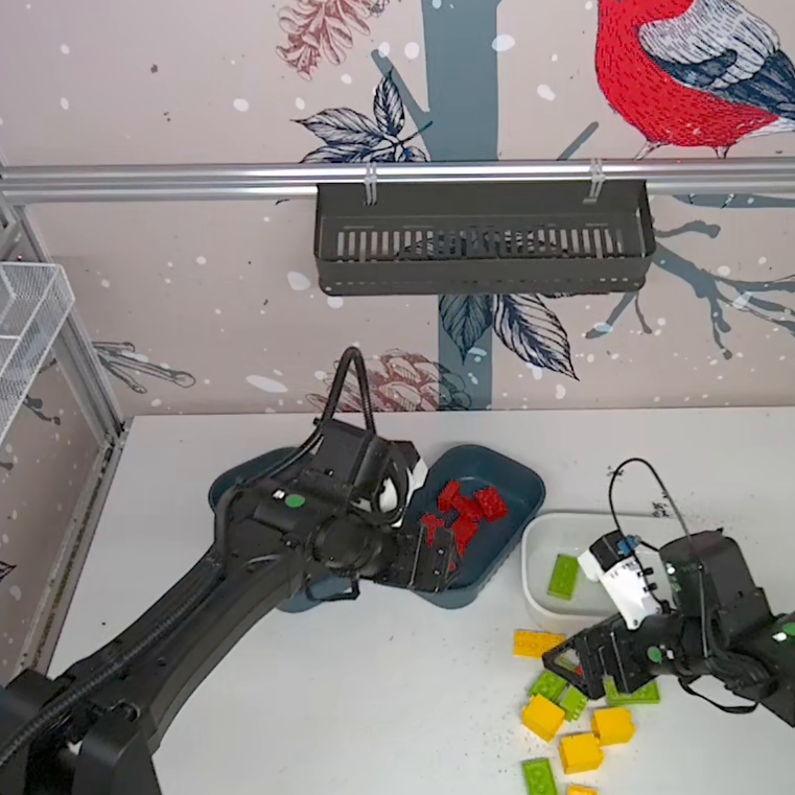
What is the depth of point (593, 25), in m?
0.871
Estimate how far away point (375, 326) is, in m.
1.176
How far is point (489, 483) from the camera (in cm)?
113.2
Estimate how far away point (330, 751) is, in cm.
89.4
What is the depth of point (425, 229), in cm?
97.6
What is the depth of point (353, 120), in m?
0.944
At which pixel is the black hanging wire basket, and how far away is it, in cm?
(371, 238), 97.4 cm
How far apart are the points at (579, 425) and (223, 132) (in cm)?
68.1
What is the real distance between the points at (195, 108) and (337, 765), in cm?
80.5
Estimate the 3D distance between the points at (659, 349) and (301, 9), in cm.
70.2
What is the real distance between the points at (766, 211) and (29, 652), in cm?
116.4
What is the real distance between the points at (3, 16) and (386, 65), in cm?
42.1
